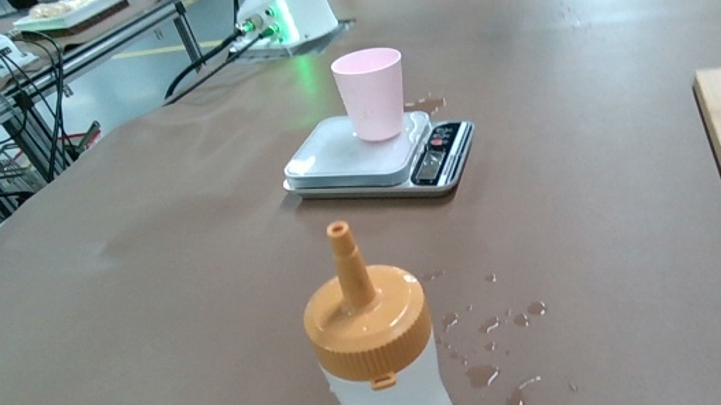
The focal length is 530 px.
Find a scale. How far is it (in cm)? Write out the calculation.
Pixel: (419, 163)
Edge pixels: (294, 155), (467, 155)
Apparent span = 467 - 294 = 173 px
True span ≈ 20.0 cm
Depth = focal length × true span / apparent span = 530 × 20.0 / 173 = 61.3 cm
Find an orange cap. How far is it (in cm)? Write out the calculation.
Pixel: (368, 316)
Edge pixels: (319, 359), (392, 267)
Apparent span = √((392 - 319)² + (359 - 267)²) = 117 px
True span ≈ 5.2 cm
Depth = focal length × true span / apparent span = 530 × 5.2 / 117 = 23.6 cm
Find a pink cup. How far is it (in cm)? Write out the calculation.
Pixel: (368, 74)
Edge pixels: (365, 50), (370, 140)
Apparent span = √((370 - 365)² + (140 - 50)²) = 90 px
True span ≈ 9.8 cm
Depth = focal length × true span / apparent span = 530 × 9.8 / 90 = 57.7 cm
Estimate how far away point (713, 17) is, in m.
0.804
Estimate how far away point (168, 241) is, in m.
0.595
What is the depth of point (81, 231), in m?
0.647
